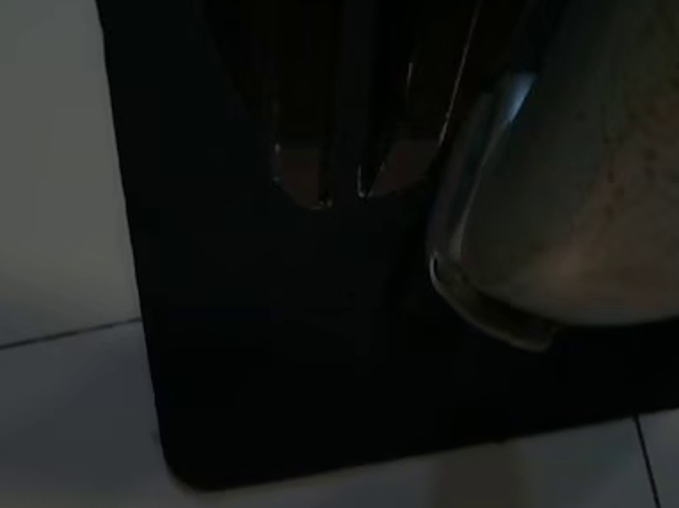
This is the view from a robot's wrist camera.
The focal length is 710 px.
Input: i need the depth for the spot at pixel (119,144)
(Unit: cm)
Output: About 58.5 centimetres.
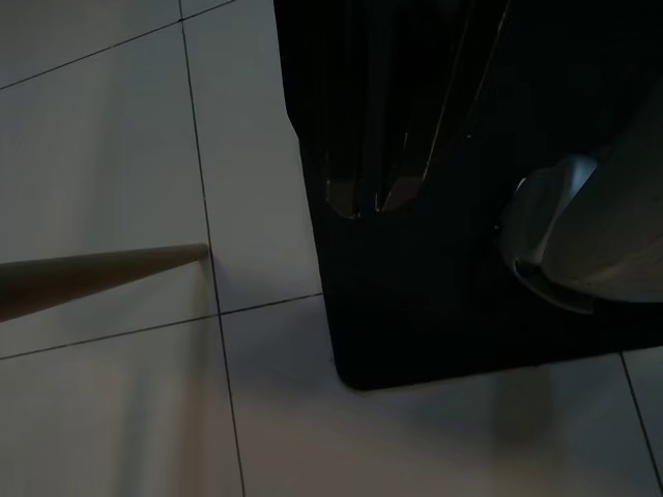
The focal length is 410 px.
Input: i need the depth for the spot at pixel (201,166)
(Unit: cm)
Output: About 67.7 centimetres.
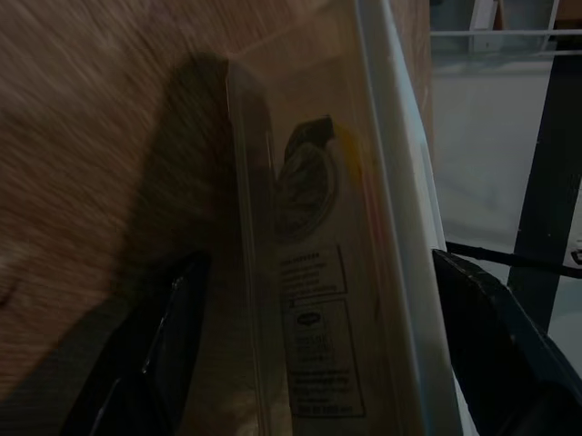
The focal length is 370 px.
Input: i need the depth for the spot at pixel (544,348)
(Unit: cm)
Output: About 6.8 centimetres.
